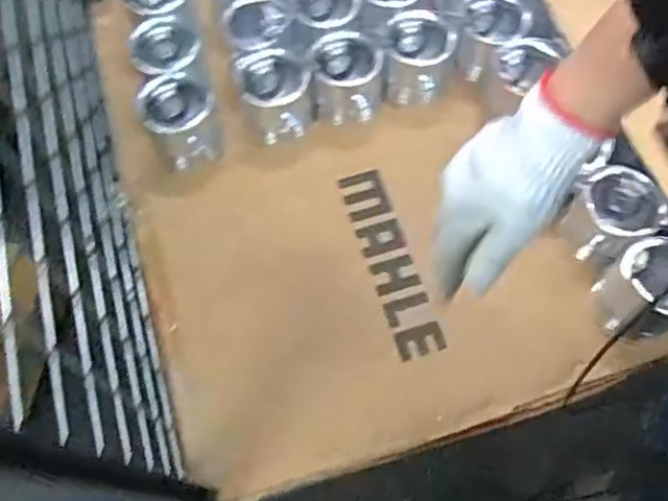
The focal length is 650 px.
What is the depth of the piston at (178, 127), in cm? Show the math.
Opposite edges: (165, 73), (196, 165)
Physical size ≈ 11.3 cm
Apparent size = √((196 - 165)² + (165 - 73)²) = 97 px
Distance from the camera = focal length × physical size / apparent size = 650 × 11.3 / 97 = 75.7 cm
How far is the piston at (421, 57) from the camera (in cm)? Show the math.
Opposite edges: (421, 9), (421, 104)
Physical size ≈ 11.5 cm
Apparent size = 104 - 9 = 95 px
Distance from the camera = focal length × physical size / apparent size = 650 × 11.5 / 95 = 78.7 cm
